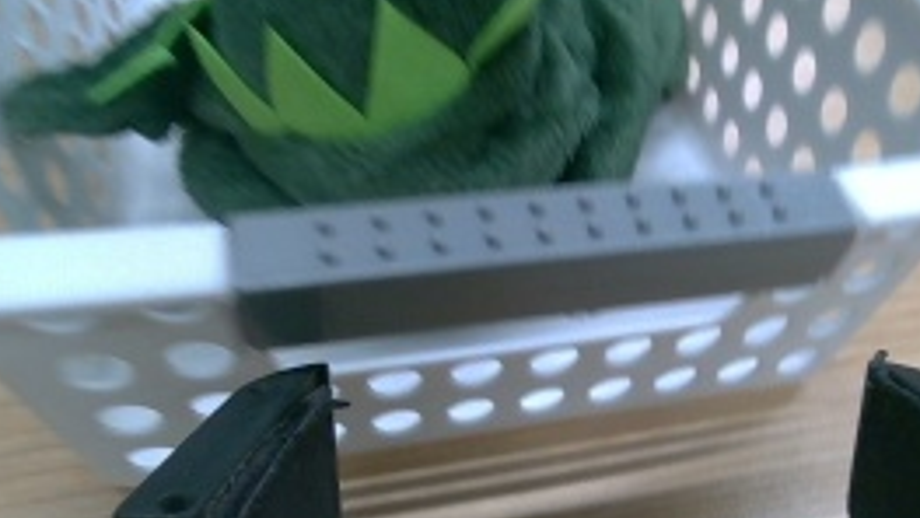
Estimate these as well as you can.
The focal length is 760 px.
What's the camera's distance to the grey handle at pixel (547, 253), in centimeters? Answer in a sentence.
The z-distance from the camera to the grey handle at pixel (547, 253) is 10 cm.
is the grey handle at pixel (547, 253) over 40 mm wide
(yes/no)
No.
